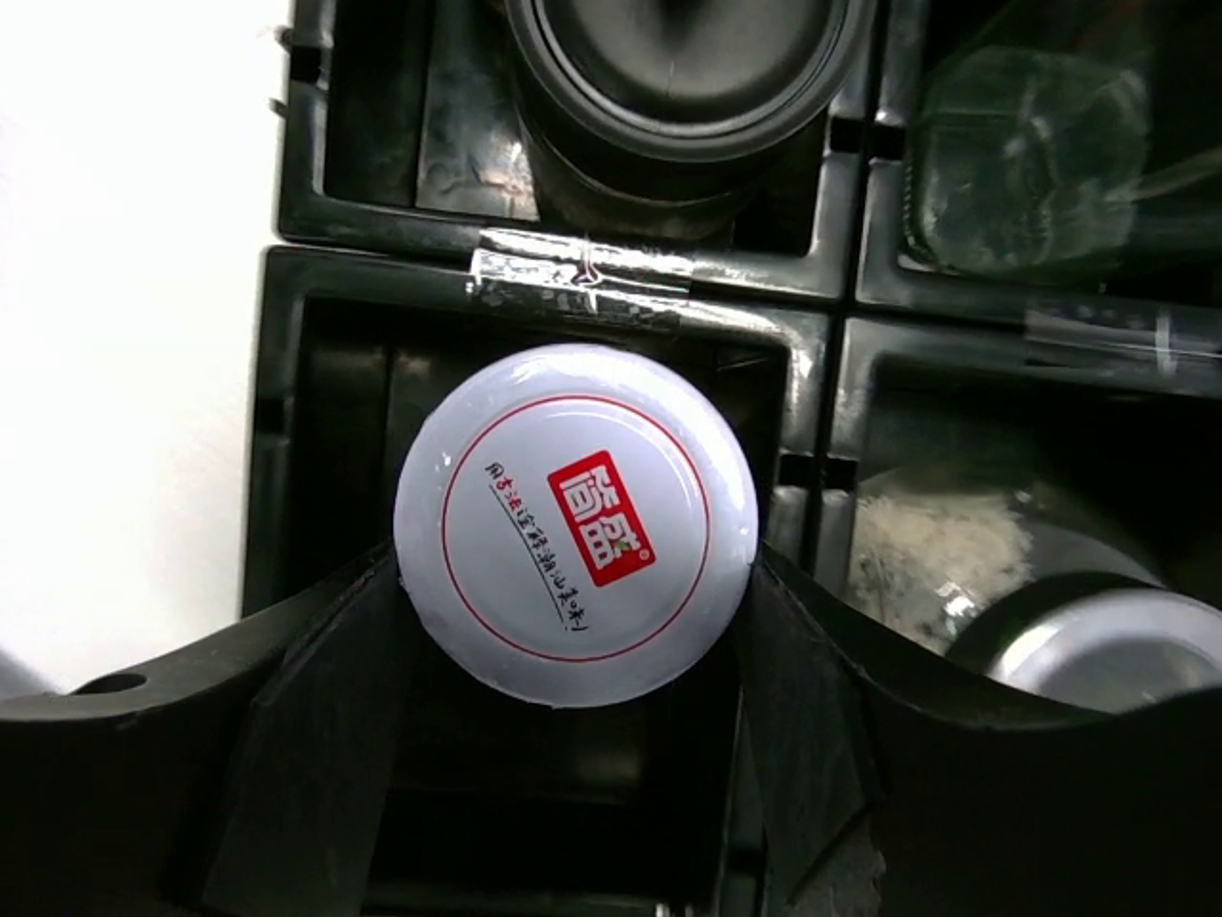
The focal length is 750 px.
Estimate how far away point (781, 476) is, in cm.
16.3
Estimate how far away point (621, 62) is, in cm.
12.3
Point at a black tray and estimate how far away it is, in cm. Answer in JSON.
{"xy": [401, 123], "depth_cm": 20.3}
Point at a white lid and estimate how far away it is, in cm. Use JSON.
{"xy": [579, 520], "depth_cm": 12.4}
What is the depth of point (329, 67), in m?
0.152
